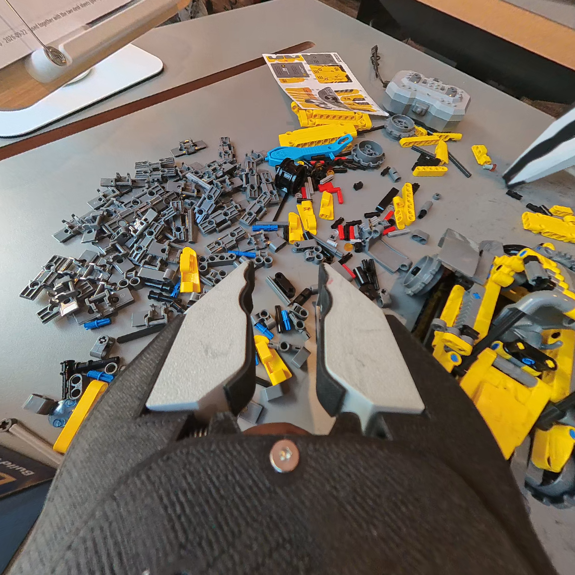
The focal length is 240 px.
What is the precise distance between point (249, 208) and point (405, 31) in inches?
21.59

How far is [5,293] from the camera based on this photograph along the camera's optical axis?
181 millimetres

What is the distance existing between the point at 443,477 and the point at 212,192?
237mm

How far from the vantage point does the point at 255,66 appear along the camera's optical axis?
36.3 centimetres

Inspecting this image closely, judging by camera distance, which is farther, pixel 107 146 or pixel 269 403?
pixel 107 146

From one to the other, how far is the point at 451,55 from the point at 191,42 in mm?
457

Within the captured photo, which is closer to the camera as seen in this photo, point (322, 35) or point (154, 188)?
point (154, 188)

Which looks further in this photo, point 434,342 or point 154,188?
point 154,188

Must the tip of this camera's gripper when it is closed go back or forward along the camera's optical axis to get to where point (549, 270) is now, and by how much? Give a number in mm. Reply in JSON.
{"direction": "back", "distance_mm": 20}

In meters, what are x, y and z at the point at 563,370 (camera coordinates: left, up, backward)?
(-0.158, -0.047, -0.138)

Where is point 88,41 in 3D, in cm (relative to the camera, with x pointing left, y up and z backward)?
(16.9, 20.8, -20.5)

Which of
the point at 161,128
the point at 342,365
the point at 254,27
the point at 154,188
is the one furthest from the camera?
the point at 254,27

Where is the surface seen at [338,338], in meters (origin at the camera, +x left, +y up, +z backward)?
(-0.017, -0.018, -0.083)

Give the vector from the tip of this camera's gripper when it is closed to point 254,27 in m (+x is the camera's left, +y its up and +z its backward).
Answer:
(0.057, 0.437, -0.267)

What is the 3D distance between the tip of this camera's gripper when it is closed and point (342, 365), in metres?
0.090

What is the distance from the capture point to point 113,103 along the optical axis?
292mm

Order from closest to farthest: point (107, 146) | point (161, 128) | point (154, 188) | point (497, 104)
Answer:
point (154, 188)
point (107, 146)
point (161, 128)
point (497, 104)

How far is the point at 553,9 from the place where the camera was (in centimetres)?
34.1

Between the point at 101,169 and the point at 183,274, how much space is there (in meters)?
0.159

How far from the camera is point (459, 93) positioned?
0.308 m

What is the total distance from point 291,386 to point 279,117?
1.057ft

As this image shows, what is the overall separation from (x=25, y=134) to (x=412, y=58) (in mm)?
578

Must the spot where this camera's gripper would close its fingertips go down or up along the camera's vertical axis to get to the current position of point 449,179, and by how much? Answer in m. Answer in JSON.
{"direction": "up", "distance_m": 0.114}

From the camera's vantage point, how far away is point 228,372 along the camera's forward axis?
0.233 feet

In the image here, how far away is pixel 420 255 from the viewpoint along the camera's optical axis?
235mm

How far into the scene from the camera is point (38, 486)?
0.122 metres

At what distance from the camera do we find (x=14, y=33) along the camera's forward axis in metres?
0.178
